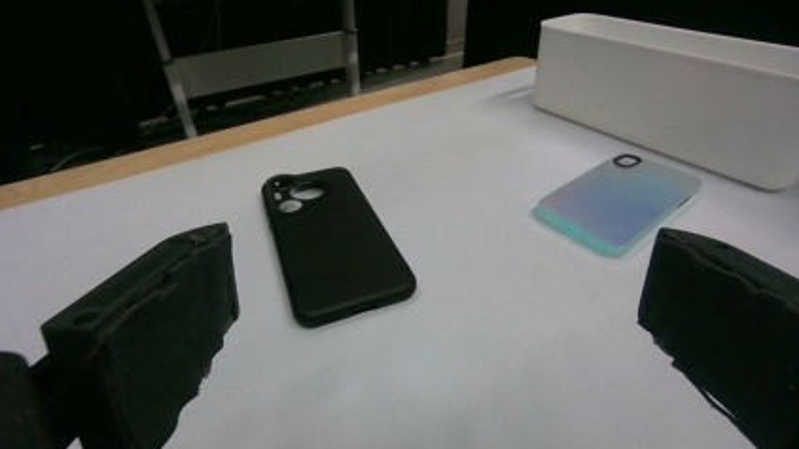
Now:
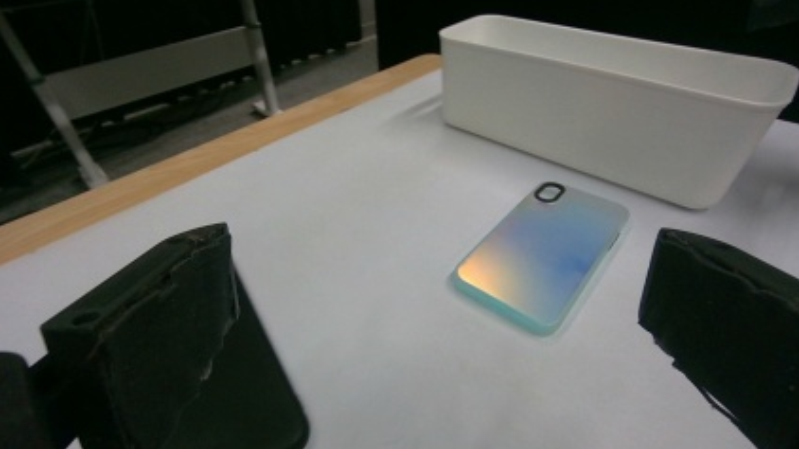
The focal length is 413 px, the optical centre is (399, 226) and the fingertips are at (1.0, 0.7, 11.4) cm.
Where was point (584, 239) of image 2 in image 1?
[656, 195]
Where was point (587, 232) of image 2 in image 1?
[660, 191]
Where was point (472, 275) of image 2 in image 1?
[551, 206]
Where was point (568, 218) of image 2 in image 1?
[643, 180]
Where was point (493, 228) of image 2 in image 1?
[573, 179]
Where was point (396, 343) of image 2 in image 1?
[484, 245]
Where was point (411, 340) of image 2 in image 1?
[497, 244]
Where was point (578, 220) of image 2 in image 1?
[652, 182]
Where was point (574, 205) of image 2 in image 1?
[650, 171]
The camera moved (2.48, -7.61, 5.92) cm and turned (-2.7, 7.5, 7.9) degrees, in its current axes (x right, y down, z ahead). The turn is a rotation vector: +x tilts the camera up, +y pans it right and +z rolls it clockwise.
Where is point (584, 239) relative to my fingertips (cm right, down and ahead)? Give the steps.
Same point in image 1: (656, 195)
Lens distortion: small
With the camera's turn undone = (656, 195) rotated by (2.7, -7.5, -7.9) degrees = (580, 149)
Shift in y = 149 - 239 = -90 px
Pixels from centre = 149 - 226 = -77 px
Depth = (focal length · move down - pixels from centre · move ahead) / shift = (413 · (-7.61) - (-77) · 5.92) / (-90) = (-3142.93 - (-455.84)) / (-90) = -2687.09 / (-90) = 29.9 cm
Right of the camera = (x - centre x) · depth / focal length = (584 - 399) · 29.9 / 413 = 13.4 cm
Down from the camera = (y - centre y) · depth / focal length = (239 - 226) · 29.9 / 413 = 0.9 cm
From the fingertips = (right, down, depth) - fingertips = (13.4, 0.9, 29.9) - (1.0, 0.7, 11.4) = (12.4, 0.2, 18.5) cm
Between the fingers? no
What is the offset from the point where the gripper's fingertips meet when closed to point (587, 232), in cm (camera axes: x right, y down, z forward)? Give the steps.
Same point in image 1: (660, 191)
Lens distortion: small
With the camera's turn undone = (660, 191) rotated by (2.7, -7.5, -7.9) degrees = (583, 145)
Shift in y = 145 - 232 = -87 px
Pixels from centre = 145 - 226 = -81 px
Depth = (focal length · move down - pixels from centre · move ahead) / shift = (413 · (-7.61) - (-81) · 5.92) / (-87) = (-3142.93 - (-479.52)) / (-87) = -2663.41 / (-87) = 30.6 cm
Right of the camera = (x - centre x) · depth / focal length = (587 - 399) · 30.6 / 413 = 13.9 cm
Down from the camera = (y - centre y) · depth / focal length = (232 - 226) · 30.6 / 413 = 0.4 cm
From the fingertips = (right, down, depth) - fingertips = (13.9, 0.4, 30.6) - (1.0, 0.7, 11.4) = (12.9, -0.3, 19.2) cm
Between the fingers? no
